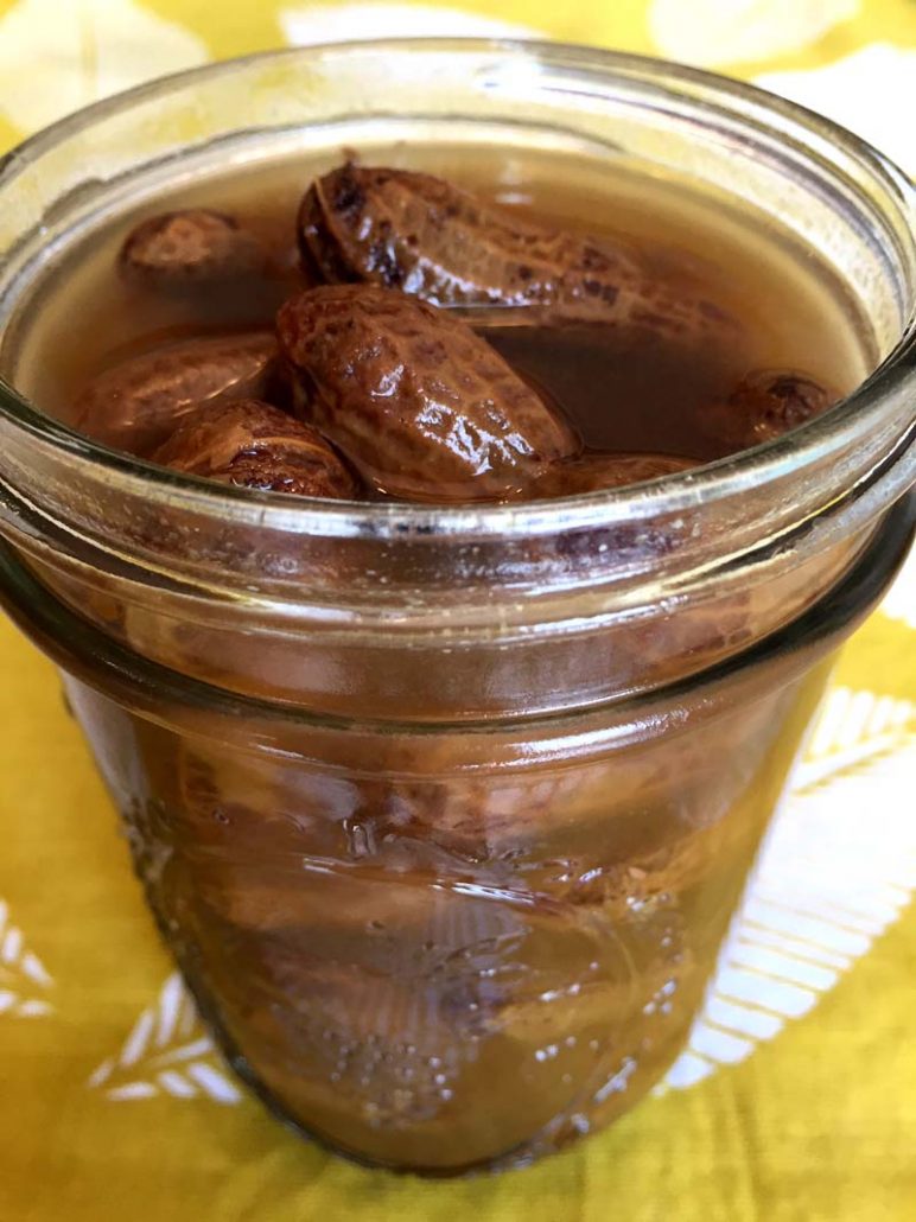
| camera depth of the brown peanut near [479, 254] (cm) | 16 |
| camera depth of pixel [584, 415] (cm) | 15 |
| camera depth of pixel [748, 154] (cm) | 18 |
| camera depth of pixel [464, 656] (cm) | 13 |
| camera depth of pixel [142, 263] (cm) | 17 |
